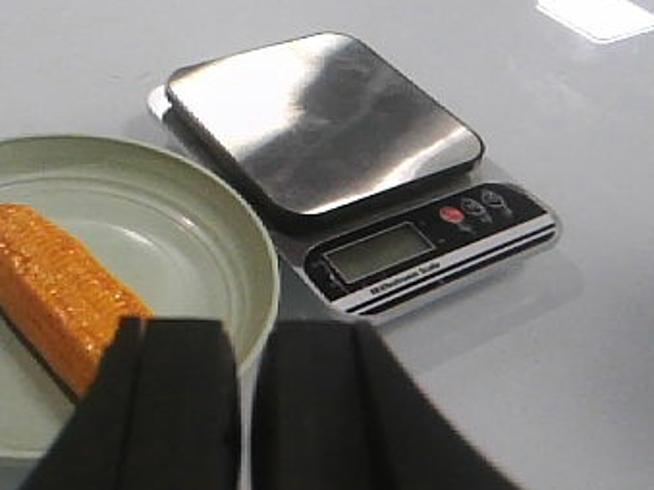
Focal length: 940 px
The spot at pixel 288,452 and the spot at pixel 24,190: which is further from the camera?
spot at pixel 24,190
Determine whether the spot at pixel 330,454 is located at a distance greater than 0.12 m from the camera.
No.
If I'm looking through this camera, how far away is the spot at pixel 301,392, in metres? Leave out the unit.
0.100
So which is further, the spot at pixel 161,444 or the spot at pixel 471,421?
spot at pixel 471,421
